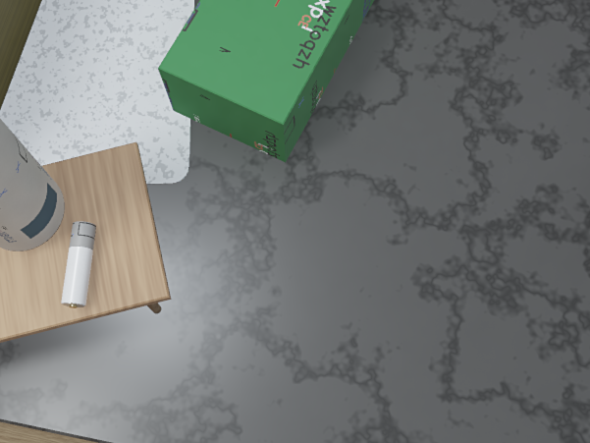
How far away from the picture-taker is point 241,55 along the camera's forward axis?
0.50 m

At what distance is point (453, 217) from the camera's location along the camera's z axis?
0.53m

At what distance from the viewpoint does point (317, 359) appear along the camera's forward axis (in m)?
0.50

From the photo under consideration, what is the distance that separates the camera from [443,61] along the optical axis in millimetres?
569

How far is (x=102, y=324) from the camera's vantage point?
1.673 ft

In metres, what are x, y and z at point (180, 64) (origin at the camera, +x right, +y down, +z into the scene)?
(-0.076, -0.103, 0.495)

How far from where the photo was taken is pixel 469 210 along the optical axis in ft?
1.75

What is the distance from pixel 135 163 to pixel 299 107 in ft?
0.38

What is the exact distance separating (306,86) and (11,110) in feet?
0.75

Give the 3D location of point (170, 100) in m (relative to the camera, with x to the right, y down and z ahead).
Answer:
(-0.089, -0.087, 0.539)

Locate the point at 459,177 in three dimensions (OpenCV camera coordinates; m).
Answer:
(0.115, -0.031, 0.540)

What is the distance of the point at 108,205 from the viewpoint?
0.47 metres

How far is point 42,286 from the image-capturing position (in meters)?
0.45

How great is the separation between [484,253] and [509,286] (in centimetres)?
2.7

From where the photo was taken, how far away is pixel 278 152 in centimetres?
53.1

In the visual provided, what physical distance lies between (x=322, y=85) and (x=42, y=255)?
22.7 centimetres
